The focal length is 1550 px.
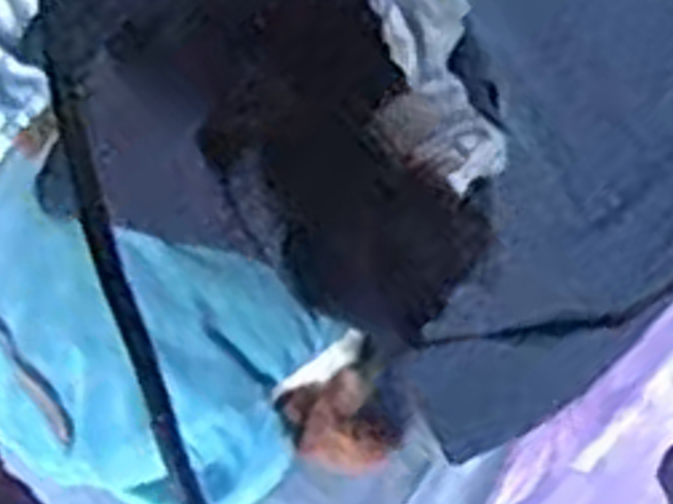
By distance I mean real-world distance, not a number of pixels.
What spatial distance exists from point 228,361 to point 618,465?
258 mm

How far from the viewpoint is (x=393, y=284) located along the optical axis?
103.0 cm

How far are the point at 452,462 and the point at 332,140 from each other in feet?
0.762

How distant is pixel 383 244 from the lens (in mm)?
1040

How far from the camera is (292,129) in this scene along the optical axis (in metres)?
1.025

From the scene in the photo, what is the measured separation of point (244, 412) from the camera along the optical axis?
3.184 feet

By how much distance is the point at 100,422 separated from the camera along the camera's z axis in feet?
3.203

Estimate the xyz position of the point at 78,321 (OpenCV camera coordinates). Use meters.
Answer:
(-0.164, 0.044, 1.013)

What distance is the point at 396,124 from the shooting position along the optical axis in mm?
1131

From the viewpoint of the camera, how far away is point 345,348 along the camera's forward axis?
100.5 cm

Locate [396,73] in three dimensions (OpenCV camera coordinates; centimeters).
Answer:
(4.4, -13.2, 114.1)

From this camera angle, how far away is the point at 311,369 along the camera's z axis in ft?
3.258

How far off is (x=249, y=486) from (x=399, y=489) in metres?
0.104

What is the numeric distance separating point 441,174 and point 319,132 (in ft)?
0.389

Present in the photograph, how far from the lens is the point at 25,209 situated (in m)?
1.083

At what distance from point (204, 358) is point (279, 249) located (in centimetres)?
8.5

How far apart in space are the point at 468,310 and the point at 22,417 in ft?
1.001

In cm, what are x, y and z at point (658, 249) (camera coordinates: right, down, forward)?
(16.5, -0.1, 78.6)
